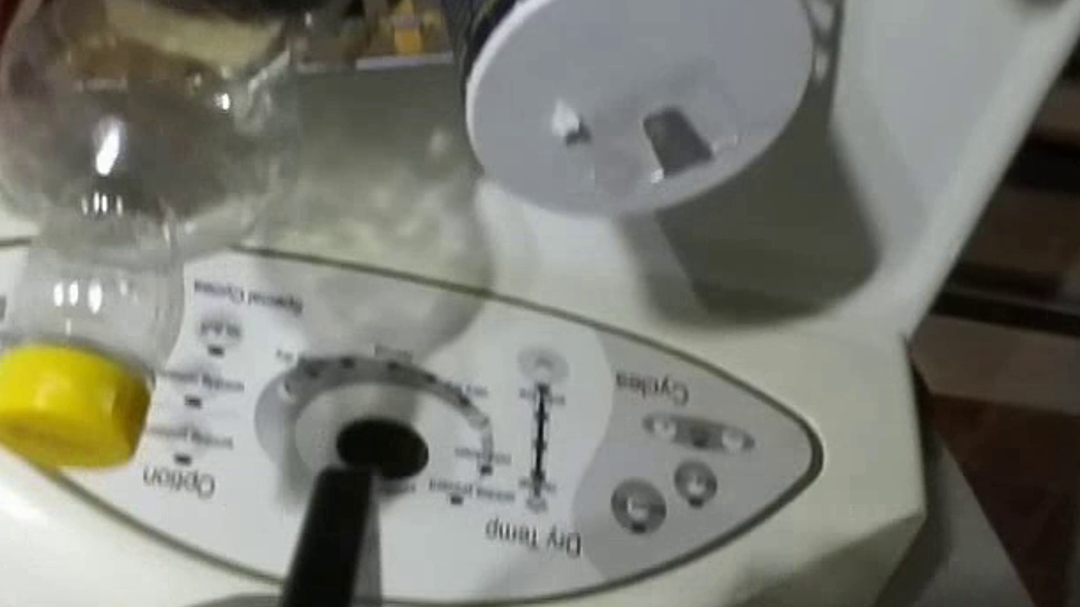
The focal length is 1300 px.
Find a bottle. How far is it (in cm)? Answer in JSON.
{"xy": [92, 319], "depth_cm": 28.8}
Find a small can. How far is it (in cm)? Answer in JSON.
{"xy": [627, 23], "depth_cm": 29.3}
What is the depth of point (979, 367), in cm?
166.1
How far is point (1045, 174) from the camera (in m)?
1.556
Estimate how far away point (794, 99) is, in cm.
31.9
